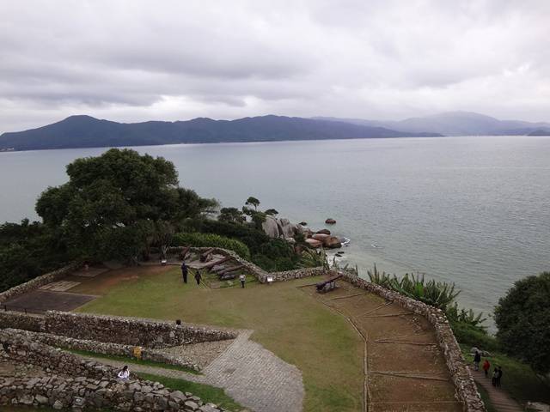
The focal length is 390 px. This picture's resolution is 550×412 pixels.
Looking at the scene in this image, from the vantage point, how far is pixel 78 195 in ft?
93.1

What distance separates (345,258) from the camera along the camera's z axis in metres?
53.7

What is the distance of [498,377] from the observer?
18203 millimetres

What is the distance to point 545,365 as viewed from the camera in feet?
57.7

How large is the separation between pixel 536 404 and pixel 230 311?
582 inches

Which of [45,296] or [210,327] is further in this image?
[45,296]

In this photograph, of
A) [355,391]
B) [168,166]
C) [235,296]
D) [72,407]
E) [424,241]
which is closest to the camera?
[72,407]

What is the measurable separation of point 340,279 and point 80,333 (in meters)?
15.9

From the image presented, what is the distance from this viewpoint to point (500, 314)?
844 inches

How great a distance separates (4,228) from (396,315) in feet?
131

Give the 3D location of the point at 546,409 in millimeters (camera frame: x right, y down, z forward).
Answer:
(10921, 8221, 15805)

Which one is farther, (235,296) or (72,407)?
(235,296)

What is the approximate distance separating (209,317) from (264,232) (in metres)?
35.0

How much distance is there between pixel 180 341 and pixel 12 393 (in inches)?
315

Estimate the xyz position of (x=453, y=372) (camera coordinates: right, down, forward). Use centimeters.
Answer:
(693, 650, 1525)

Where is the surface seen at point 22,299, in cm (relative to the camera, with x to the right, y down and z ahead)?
(-1563, 583, 2431)

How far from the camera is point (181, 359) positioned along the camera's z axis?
16938 millimetres

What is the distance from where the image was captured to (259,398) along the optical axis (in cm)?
1438

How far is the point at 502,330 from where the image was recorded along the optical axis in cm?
2053

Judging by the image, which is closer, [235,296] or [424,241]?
[235,296]

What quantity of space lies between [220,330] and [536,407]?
1397cm

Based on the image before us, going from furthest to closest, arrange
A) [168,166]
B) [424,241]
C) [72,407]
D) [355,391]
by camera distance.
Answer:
[424,241] > [168,166] > [355,391] > [72,407]

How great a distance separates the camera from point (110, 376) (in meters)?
14.5
